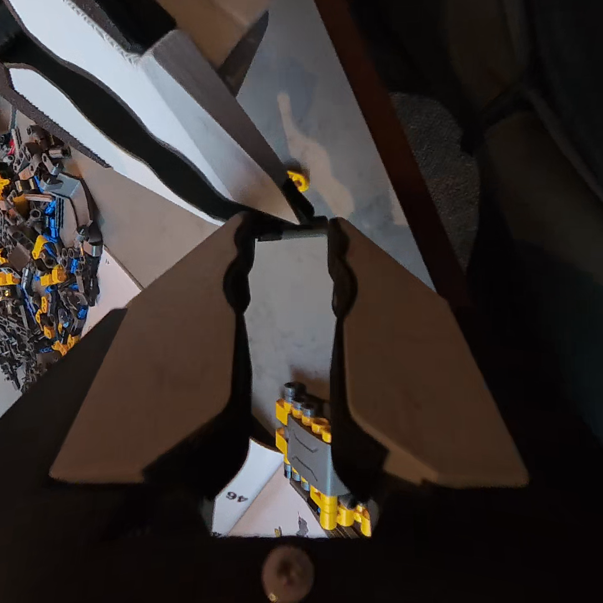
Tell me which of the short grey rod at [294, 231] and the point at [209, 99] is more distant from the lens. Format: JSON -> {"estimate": "short grey rod at [294, 231]"}
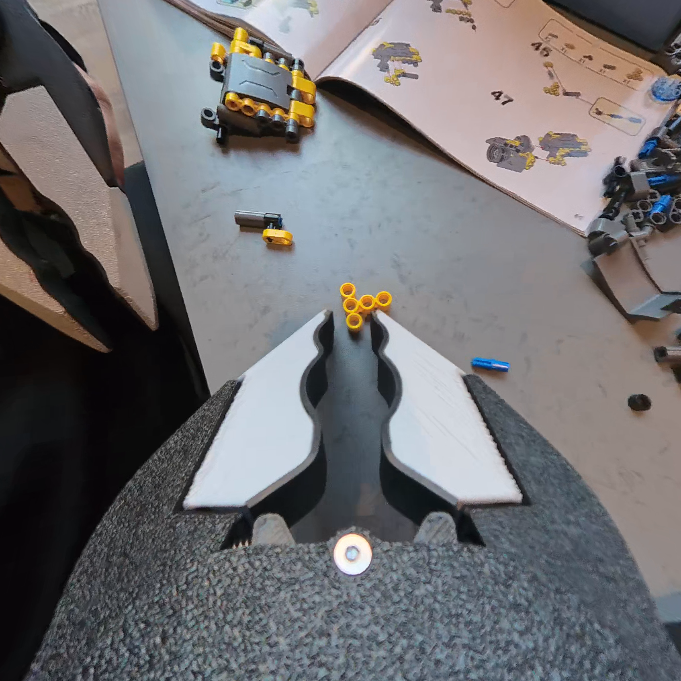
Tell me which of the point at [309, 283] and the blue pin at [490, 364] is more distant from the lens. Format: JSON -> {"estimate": "point at [309, 283]"}
